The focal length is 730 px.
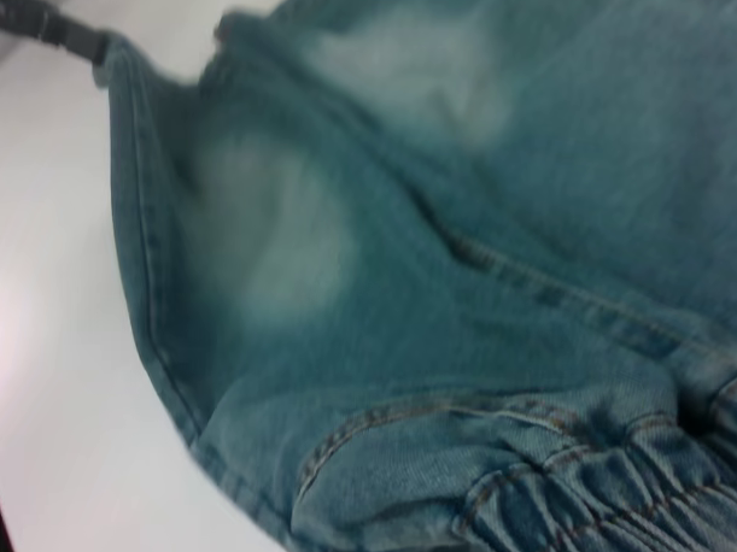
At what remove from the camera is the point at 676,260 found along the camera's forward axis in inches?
11.96

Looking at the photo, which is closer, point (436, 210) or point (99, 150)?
point (436, 210)

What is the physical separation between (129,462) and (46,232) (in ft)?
0.832

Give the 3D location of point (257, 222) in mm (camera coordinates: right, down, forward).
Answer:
(-68, -33, 452)

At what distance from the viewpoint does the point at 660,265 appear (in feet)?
1.002

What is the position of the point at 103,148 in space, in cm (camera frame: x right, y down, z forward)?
(-21.7, -10.4, 60.7)

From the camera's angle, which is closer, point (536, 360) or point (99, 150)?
point (536, 360)

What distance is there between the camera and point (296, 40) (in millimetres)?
541

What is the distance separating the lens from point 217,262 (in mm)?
446

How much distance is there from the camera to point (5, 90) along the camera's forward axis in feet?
2.542

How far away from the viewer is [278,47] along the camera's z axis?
0.533 metres

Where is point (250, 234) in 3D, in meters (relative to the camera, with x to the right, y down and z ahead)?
(-0.072, -0.026, 0.448)

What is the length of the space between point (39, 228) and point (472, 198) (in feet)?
1.243

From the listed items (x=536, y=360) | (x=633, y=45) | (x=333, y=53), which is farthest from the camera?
(x=333, y=53)

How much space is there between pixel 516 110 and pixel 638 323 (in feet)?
0.500

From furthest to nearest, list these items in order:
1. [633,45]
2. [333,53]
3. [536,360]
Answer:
[333,53]
[633,45]
[536,360]

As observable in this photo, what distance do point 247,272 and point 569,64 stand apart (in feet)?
0.702

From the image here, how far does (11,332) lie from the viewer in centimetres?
52.4

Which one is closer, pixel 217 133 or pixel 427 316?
pixel 427 316

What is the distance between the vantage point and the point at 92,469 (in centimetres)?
41.1

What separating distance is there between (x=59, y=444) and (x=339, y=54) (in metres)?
0.308

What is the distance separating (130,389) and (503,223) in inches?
9.34

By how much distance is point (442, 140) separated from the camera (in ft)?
1.337
